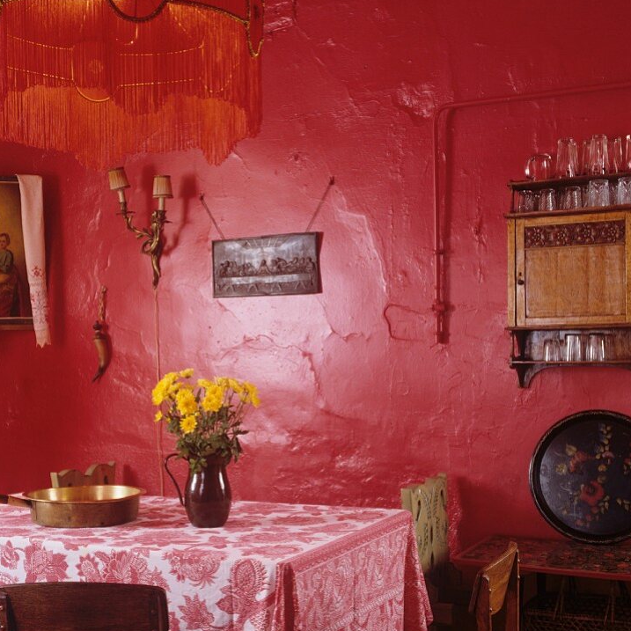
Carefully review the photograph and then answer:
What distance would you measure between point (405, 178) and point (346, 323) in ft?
2.32

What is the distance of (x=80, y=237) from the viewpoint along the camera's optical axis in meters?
5.20

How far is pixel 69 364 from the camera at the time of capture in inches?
205

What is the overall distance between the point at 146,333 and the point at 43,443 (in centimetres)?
90

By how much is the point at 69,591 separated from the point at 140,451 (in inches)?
106

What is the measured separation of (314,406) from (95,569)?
185 cm

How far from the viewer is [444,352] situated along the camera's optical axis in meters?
4.32

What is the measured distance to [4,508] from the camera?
3.58 m

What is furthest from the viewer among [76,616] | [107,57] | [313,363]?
[313,363]

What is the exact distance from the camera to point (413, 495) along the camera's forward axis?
3.62 meters

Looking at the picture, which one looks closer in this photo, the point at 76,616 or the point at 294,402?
the point at 76,616

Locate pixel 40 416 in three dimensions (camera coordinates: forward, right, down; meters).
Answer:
(5.26, -1.50, 0.55)

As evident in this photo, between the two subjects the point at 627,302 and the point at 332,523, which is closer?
the point at 332,523

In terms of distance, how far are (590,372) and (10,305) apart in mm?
2944

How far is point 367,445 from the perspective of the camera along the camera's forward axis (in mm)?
4472

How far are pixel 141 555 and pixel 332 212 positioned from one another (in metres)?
2.17

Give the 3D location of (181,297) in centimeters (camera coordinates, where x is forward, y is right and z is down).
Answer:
(492, -67, -9)

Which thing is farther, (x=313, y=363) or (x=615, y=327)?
(x=313, y=363)

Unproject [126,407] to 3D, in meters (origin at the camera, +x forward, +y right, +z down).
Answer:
(5.04, -0.98, 0.47)

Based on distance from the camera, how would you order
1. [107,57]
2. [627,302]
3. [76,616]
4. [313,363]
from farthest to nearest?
[313,363] > [627,302] > [107,57] > [76,616]

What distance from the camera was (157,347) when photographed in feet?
16.3

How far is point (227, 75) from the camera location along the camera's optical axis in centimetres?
298

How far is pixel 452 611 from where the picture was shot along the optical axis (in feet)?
13.2
